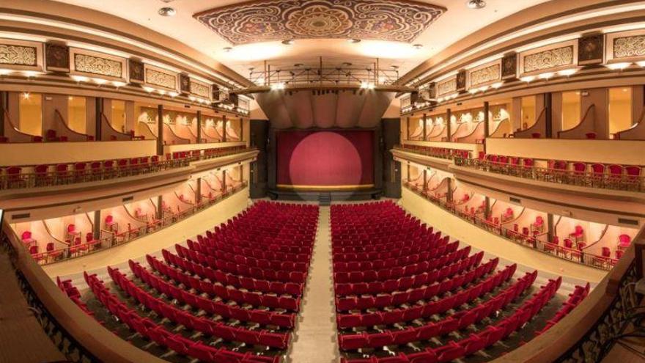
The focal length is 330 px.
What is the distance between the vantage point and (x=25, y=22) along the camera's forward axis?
9.59m

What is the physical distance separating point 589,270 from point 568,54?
6802 mm

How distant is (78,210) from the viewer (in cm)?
1009

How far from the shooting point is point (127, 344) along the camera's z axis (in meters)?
2.99

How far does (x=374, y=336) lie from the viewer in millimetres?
6223

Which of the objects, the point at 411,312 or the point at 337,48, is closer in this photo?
the point at 411,312

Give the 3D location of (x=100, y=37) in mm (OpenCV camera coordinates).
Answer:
(-7498, -4883, 11320)

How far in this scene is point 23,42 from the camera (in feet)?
32.4

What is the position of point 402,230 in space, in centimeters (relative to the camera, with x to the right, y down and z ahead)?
(354, 219, 1491)

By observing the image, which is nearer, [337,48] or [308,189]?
[337,48]

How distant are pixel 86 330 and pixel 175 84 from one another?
1507cm

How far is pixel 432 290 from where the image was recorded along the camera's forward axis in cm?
843

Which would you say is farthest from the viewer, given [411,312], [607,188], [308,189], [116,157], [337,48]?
[308,189]

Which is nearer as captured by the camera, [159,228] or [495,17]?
[495,17]

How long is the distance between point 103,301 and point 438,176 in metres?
19.2

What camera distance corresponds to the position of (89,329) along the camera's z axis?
9.29ft

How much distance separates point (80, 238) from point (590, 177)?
16.3 metres

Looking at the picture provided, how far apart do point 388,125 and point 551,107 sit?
52.2 feet

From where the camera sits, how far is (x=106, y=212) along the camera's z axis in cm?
1340

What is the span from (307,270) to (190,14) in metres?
9.08

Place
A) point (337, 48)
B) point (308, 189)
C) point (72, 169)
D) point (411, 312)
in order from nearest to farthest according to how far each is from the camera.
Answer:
point (411, 312) → point (72, 169) → point (337, 48) → point (308, 189)

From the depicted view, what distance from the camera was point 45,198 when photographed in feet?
30.1

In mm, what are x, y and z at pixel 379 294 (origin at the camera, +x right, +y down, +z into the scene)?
(1547, 3074, 9117)
